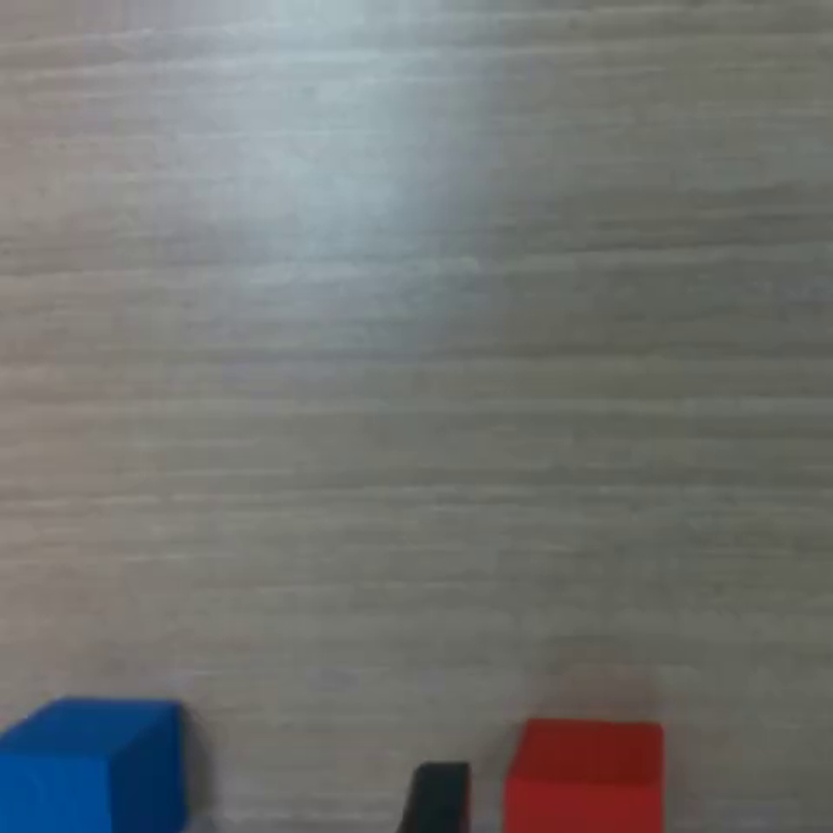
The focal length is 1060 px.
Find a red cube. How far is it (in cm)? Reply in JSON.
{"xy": [583, 776], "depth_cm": 17.4}
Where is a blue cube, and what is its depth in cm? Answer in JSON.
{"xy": [91, 764], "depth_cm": 17.9}
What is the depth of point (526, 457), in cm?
19.3
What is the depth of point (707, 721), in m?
0.20
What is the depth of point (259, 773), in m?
0.20
